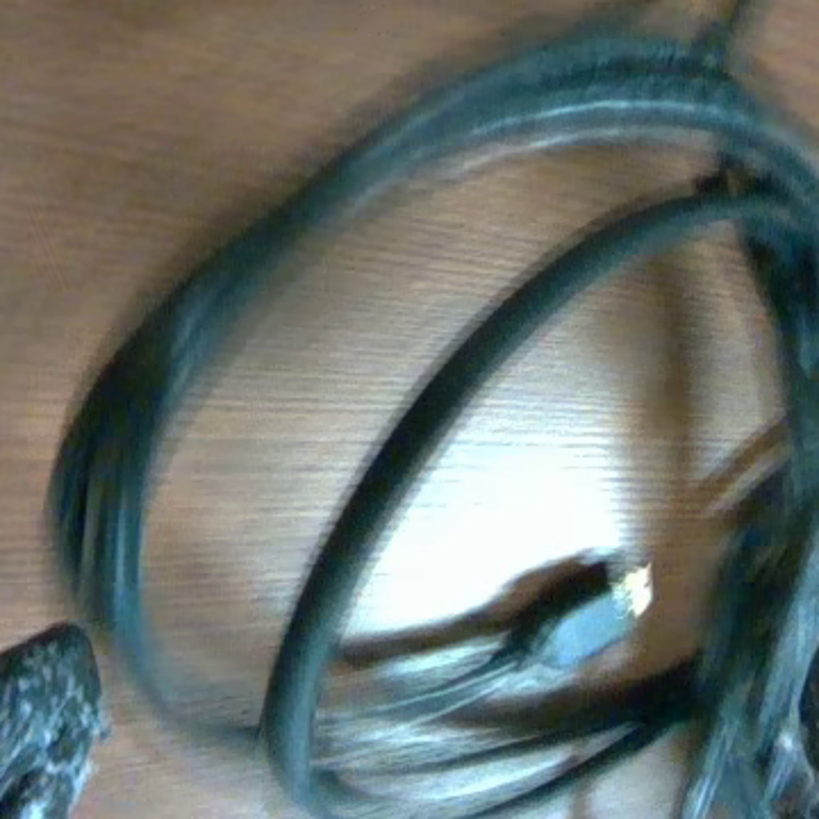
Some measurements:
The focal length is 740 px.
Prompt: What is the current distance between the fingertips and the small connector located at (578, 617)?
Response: around 6.7 centimetres

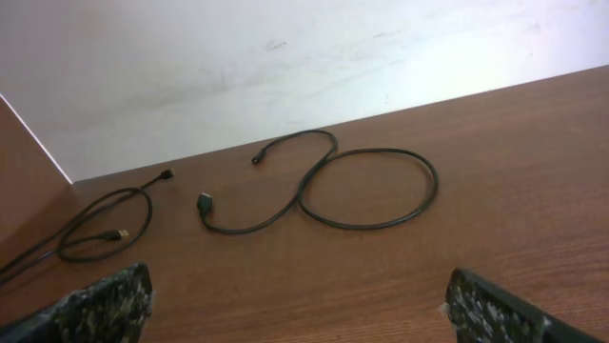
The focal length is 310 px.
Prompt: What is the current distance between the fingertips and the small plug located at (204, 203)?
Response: around 39.0 centimetres

